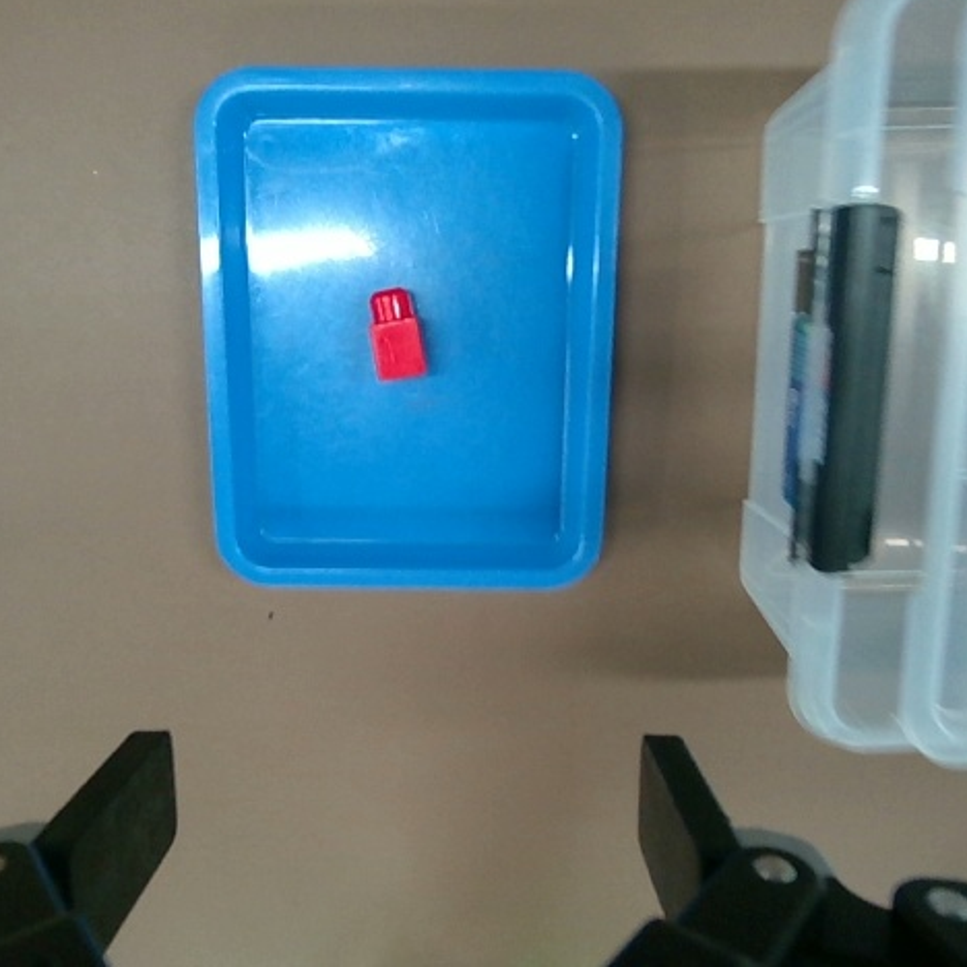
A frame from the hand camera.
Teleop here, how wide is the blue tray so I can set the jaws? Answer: About 0.264 meters
